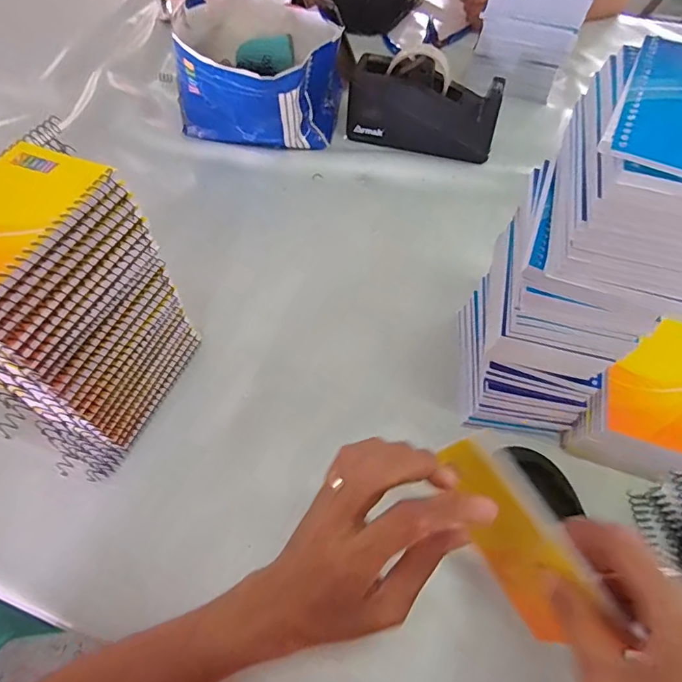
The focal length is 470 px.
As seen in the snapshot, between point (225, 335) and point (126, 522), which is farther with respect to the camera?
point (225, 335)

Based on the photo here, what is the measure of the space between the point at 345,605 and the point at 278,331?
11.31 inches

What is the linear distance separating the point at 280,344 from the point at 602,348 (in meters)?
0.288

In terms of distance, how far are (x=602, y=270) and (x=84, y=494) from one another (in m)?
0.419

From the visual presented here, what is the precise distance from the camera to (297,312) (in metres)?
0.505

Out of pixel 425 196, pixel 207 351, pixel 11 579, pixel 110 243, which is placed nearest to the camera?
pixel 110 243

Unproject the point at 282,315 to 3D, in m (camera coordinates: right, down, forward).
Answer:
(-0.064, -0.028, 0.501)

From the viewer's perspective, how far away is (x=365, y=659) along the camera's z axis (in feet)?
1.145

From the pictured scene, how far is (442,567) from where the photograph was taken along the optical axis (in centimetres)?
37.1

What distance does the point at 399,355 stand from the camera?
0.491m

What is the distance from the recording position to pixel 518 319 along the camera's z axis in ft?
1.115

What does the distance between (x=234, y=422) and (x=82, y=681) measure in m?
0.211

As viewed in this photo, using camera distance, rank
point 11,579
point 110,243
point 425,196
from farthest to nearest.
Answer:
1. point 425,196
2. point 11,579
3. point 110,243

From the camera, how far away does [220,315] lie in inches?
19.52

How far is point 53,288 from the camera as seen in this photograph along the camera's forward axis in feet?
0.934

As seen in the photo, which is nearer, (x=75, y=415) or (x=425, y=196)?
(x=75, y=415)

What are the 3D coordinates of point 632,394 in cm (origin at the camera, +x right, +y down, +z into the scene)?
(25.0, 4.5, 41.7)

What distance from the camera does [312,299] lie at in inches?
20.14

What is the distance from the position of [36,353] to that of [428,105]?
0.551m

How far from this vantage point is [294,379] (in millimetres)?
470

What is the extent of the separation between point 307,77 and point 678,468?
0.561 metres

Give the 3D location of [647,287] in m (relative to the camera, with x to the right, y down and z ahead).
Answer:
(0.175, -0.031, 0.275)

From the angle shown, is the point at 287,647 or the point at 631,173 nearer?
the point at 631,173
